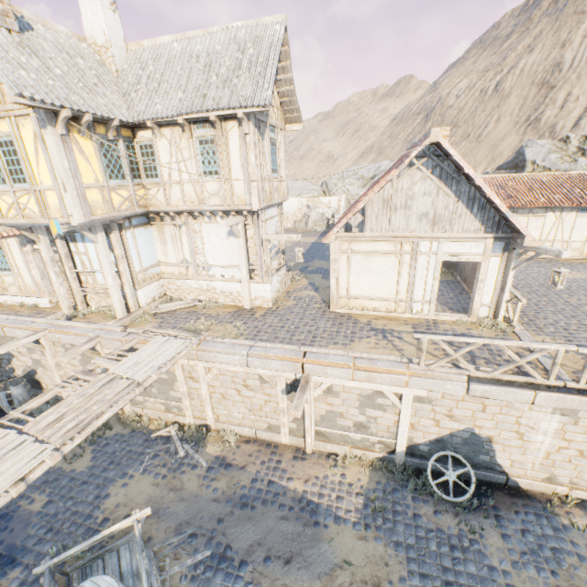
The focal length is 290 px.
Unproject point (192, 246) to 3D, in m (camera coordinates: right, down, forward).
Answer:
(-4.26, -1.98, 12.33)

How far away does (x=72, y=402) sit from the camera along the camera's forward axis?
7.00 metres

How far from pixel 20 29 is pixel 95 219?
217 inches

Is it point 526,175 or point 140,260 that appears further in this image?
point 526,175

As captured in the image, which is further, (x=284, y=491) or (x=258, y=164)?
(x=258, y=164)

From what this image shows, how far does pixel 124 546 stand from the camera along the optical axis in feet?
21.1

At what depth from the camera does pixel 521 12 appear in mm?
66500

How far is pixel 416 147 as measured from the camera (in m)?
8.14

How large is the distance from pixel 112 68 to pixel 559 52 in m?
66.8

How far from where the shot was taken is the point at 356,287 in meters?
11.1

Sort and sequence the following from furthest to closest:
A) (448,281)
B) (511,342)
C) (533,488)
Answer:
(448,281), (533,488), (511,342)

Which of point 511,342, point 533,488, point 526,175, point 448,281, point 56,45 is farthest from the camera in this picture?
point 526,175

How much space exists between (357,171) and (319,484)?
3038 centimetres

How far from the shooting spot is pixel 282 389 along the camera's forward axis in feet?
29.6

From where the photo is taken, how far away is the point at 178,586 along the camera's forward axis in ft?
21.4

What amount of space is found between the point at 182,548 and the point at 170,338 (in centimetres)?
550

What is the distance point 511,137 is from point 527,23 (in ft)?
130

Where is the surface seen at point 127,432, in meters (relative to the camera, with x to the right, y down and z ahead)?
(-5.98, 5.02, 10.60)

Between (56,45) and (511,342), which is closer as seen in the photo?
(511,342)

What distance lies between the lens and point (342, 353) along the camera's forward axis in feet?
29.0

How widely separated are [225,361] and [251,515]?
414 centimetres

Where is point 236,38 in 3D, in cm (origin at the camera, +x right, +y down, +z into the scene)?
(-197, -874, 1008)

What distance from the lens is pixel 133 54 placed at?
1125cm
